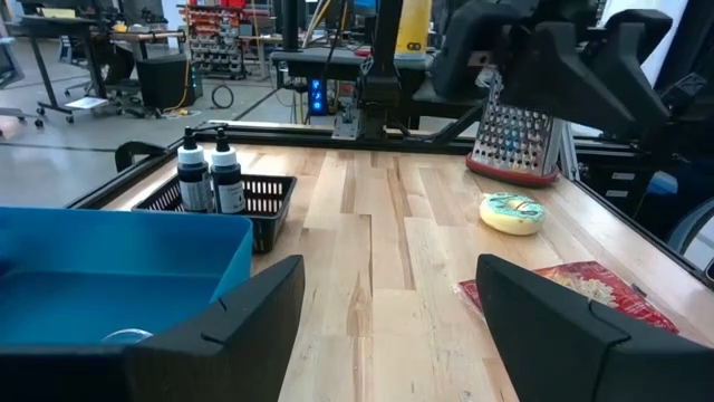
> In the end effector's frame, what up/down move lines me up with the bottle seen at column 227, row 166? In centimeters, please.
down: 4.3
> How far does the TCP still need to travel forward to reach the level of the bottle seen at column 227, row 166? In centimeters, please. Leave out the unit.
30.1
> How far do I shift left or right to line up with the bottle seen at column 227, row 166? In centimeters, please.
left: 16.2
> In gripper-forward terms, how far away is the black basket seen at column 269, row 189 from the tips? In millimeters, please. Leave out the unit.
347
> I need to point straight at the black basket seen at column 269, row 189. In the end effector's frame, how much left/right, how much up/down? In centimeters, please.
left: 12.8 / down: 8.4
